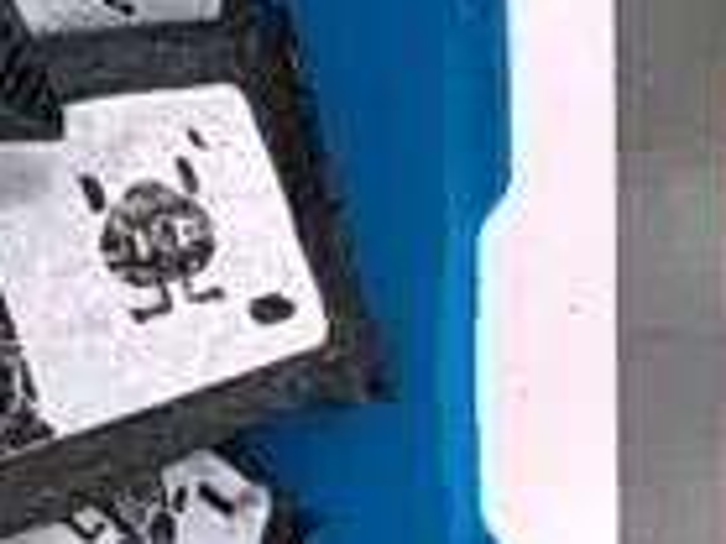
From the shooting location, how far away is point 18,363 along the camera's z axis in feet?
0.68

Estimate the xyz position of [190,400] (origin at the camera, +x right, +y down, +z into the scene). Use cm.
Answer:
(-3.4, 2.6, 23.1)

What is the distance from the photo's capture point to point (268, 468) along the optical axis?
11.38 inches

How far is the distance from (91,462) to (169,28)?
0.304ft

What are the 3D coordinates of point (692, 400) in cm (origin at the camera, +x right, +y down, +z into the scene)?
(63.6, 24.8, 213.8)

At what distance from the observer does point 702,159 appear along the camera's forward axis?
7.201 feet

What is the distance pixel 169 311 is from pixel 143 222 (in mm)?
18

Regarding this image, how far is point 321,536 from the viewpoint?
280 mm

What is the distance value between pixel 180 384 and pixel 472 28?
11.4cm

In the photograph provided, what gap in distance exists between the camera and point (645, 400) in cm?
199.7

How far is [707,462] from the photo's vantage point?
85.88 inches

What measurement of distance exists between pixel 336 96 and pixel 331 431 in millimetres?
83

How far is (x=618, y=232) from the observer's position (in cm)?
196.1

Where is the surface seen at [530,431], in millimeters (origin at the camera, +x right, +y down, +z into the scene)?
(62, 59, 411)

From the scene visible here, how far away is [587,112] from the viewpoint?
1.483 feet

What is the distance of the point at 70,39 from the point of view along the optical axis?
229mm

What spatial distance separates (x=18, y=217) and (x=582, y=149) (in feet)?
0.93
